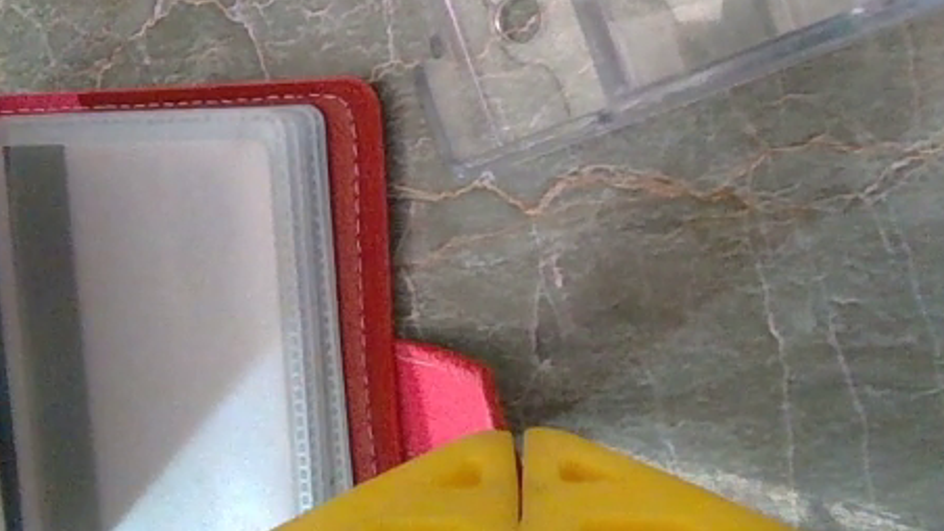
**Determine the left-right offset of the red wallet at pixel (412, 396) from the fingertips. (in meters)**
Left 0.017 m

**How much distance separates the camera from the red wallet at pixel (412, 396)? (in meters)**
0.125 m

